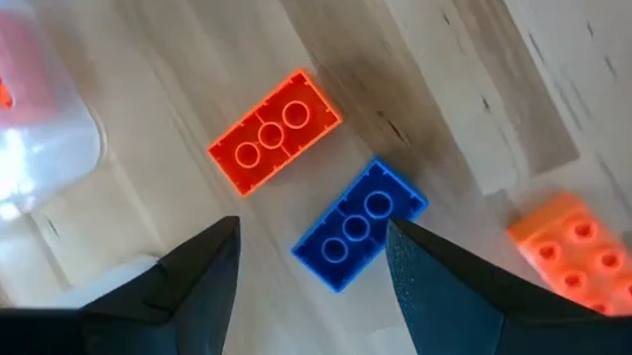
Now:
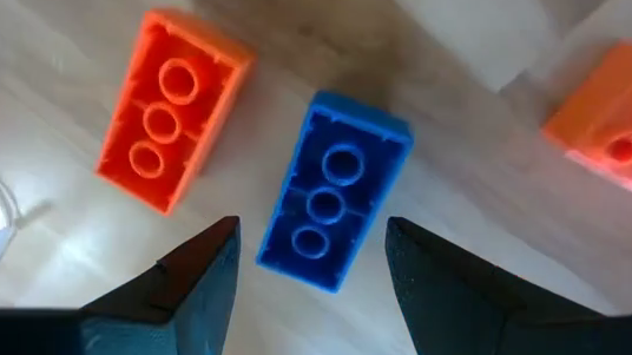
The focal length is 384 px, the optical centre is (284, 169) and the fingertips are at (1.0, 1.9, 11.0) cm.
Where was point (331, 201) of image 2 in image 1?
[358, 227]
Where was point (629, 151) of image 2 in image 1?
[551, 255]
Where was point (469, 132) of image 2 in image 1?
[461, 215]
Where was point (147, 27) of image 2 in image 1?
[293, 76]
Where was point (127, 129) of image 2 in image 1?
[245, 130]
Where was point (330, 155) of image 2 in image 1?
[373, 195]
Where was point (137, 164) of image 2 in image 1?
[239, 155]
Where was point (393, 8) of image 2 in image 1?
[439, 119]
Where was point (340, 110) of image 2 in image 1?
[389, 169]
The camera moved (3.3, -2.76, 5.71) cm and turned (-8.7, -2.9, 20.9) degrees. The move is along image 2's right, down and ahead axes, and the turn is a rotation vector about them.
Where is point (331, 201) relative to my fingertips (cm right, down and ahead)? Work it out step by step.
Match in image 1: (358, 227)
Lens distortion: small
Corrected for the turn = (358, 227) rotated by (8.7, 2.9, -20.9) degrees = (383, 136)
Disparity in y = 136 - 201 = -65 px
Pixels from centre = 136 - 169 = -33 px
Depth = (focal length * move down - pixels from centre * move ahead) / disparity = (384 * (-2.76) - (-33) * 5.71) / (-65) = (-1059.84 - (-188.43)) / (-65) = -871.41 / (-65) = 13.4 cm
Right of the camera = (x - centre x) * depth / focal length = (331 - 284) * 13.4 / 384 = 1.6 cm
Down from the camera = (y - centre y) * depth / focal length = (201 - 169) * 13.4 / 384 = 1.1 cm
From the fingertips = (right, down, depth) - fingertips = (1.6, 1.1, 13.4) - (1.0, 1.9, 11.0) = (0.6, -0.8, 2.4) cm
Between the fingers? no
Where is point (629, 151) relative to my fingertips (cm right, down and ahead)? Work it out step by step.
Match in image 1: (551, 255)
Lens distortion: small
Corrected for the turn = (551, 255) rotated by (8.7, 2.9, -20.9) degrees = (583, 92)
Disparity in y = 92 - 151 = -59 px
Pixels from centre = 92 - 169 = -77 px
Depth = (focal length * move down - pixels from centre * move ahead) / disparity = (384 * (-2.76) - (-77) * 5.71) / (-59) = (-1059.84 - (-439.67)) / (-59) = -620.17 / (-59) = 10.5 cm
Right of the camera ~ 9.6 cm
Down from the camera ~ -0.5 cm
From the fingertips = (right, down, depth) - fingertips = (9.6, -0.5, 10.5) - (1.0, 1.9, 11.0) = (8.6, -2.4, -0.5) cm
Between the fingers? no
